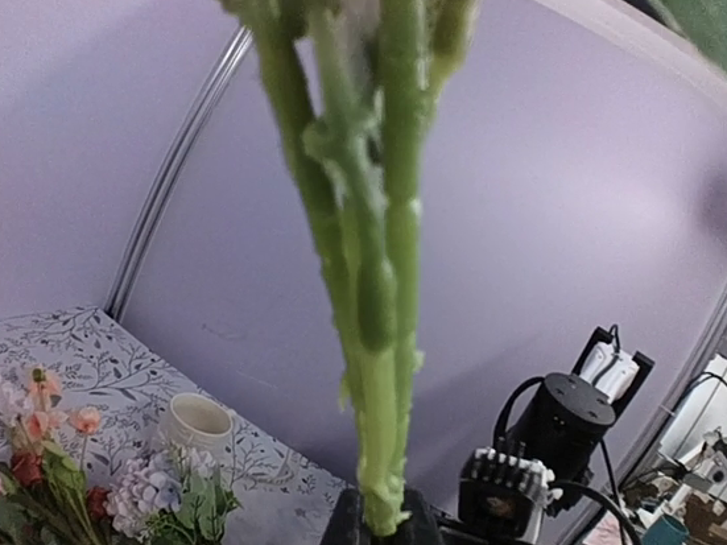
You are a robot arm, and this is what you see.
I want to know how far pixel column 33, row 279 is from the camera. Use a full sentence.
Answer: In this image, the depth of pixel column 33, row 279 is roughly 61.2 cm.
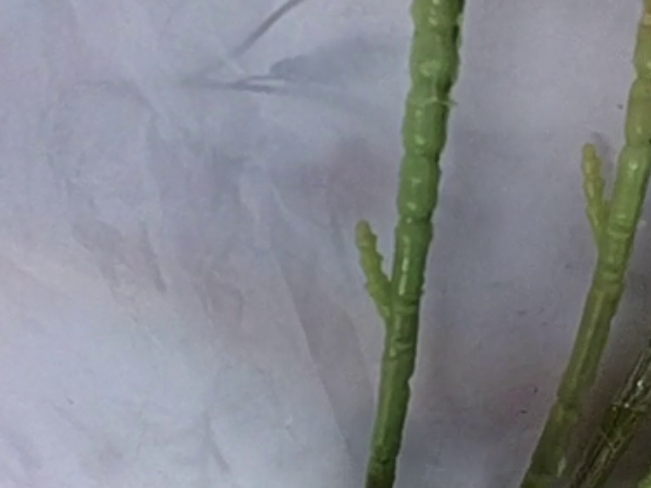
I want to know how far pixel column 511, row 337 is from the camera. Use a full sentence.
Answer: In this image, the depth of pixel column 511, row 337 is roughly 9.5 cm.
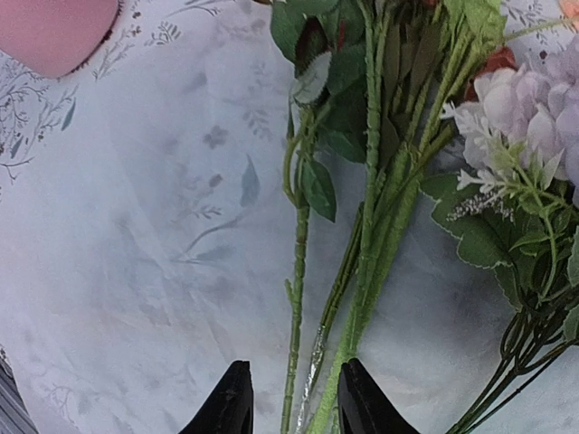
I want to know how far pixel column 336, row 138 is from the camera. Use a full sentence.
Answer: In this image, the depth of pixel column 336, row 138 is roughly 14.9 cm.
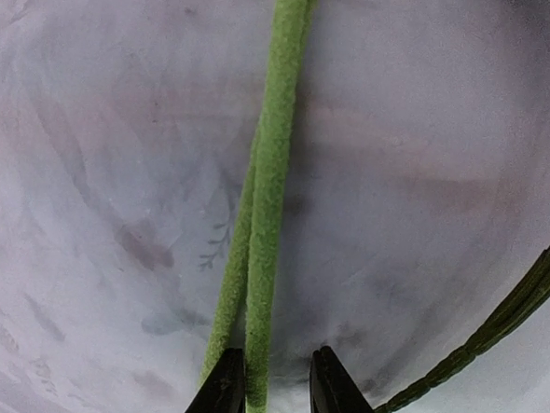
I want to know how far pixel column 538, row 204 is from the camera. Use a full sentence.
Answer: In this image, the depth of pixel column 538, row 204 is roughly 7.0 cm.
